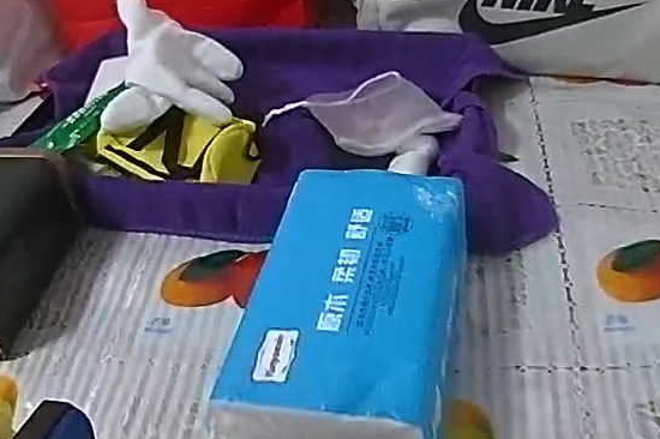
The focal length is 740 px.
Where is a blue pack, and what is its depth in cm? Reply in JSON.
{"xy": [331, 380], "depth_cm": 28.4}
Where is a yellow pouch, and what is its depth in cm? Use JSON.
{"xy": [179, 148], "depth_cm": 47.7}
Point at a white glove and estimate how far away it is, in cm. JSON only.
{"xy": [172, 66], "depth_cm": 48.7}
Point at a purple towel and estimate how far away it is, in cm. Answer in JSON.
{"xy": [286, 66], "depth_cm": 59.3}
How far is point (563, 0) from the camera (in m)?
0.527
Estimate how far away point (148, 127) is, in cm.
48.9
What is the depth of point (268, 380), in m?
0.287
